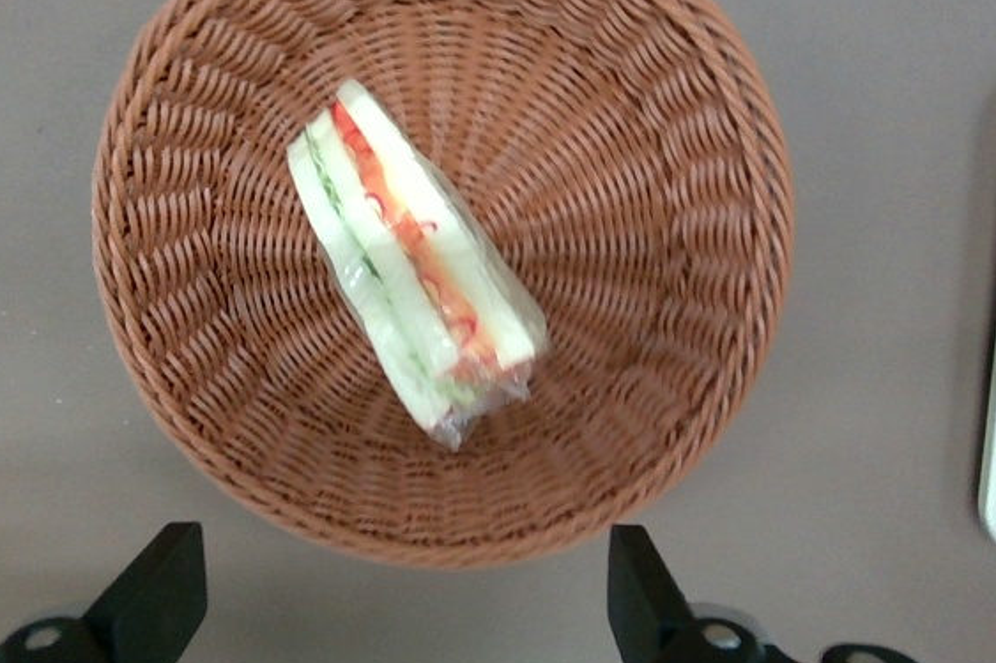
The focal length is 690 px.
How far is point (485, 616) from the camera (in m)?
0.40
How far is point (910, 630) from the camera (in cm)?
39.9
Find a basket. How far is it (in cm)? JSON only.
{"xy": [658, 345], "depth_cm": 33.2}
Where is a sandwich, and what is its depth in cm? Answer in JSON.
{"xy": [414, 266], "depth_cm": 24.3}
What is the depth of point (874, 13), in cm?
31.0
